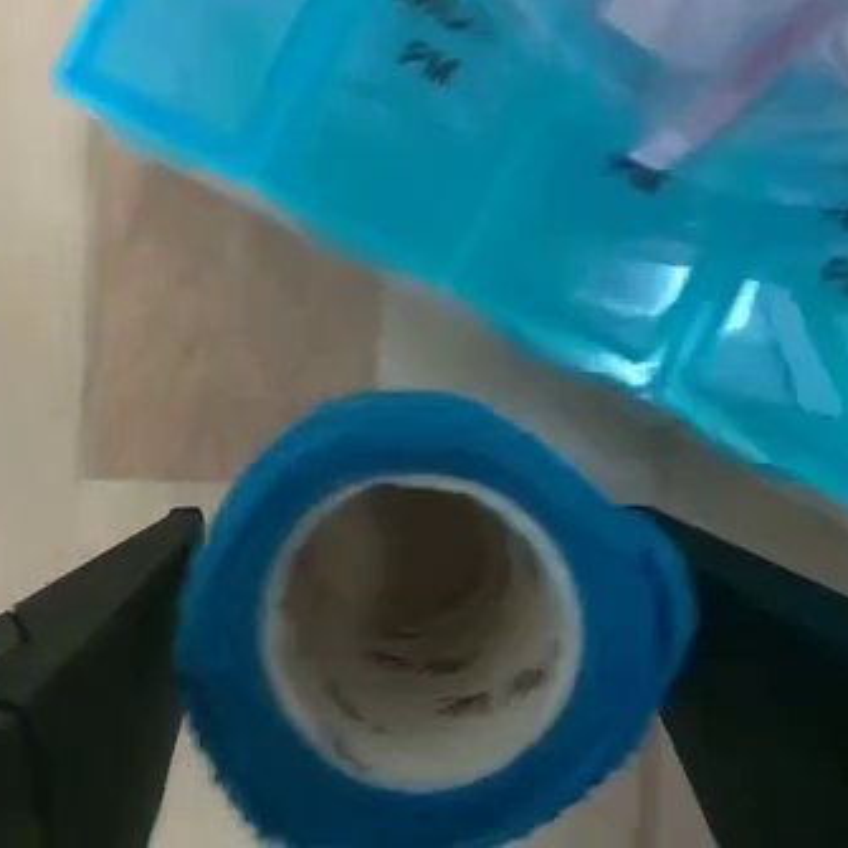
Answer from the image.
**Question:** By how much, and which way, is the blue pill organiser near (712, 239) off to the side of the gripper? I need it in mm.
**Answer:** right 32 mm

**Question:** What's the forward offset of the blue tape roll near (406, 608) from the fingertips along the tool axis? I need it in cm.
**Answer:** 0.9 cm

